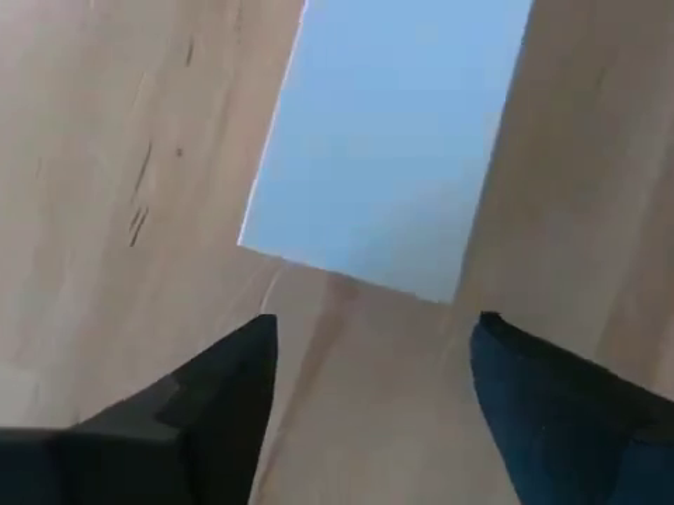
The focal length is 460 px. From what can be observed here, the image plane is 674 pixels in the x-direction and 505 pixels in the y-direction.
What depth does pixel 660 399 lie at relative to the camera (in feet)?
0.217

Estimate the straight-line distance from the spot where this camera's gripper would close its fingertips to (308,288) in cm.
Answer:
4.8

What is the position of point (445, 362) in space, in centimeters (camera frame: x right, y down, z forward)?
(3.6, 3.6, 14.9)

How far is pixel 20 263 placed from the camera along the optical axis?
0.529ft

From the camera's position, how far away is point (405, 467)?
0.487ft

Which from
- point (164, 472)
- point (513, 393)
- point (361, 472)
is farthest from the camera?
point (361, 472)

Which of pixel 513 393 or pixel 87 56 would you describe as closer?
pixel 513 393

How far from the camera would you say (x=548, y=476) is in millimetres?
75

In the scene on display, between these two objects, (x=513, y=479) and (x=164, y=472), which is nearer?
(x=164, y=472)

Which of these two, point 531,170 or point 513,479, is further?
point 531,170

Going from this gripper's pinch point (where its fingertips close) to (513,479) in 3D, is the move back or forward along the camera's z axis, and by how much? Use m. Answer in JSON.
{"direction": "back", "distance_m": 0.023}

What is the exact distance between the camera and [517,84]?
0.152 metres

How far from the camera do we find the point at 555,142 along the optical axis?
0.493 ft

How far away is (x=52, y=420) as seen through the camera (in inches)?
6.19

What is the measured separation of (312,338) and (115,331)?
0.070 metres

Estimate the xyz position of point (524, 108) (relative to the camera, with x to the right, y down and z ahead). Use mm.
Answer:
(62, -48, 152)

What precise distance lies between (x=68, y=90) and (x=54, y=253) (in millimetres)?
60

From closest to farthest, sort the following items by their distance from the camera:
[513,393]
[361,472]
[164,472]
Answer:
[164,472]
[513,393]
[361,472]

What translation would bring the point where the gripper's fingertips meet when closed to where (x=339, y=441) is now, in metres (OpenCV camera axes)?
(-0.008, 0.043, 0.041)

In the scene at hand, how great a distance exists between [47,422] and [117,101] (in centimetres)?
11.7

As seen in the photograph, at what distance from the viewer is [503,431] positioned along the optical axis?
8.9cm

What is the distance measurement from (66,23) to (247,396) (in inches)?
6.36

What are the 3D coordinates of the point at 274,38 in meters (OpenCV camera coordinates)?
(-0.022, -0.075, 0.159)

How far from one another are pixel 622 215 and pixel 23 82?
215mm

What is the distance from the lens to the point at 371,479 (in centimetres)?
14.9

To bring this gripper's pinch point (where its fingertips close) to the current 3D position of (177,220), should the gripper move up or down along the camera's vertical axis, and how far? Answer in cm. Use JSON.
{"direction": "up", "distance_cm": 3.1}

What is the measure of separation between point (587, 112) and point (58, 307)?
194mm
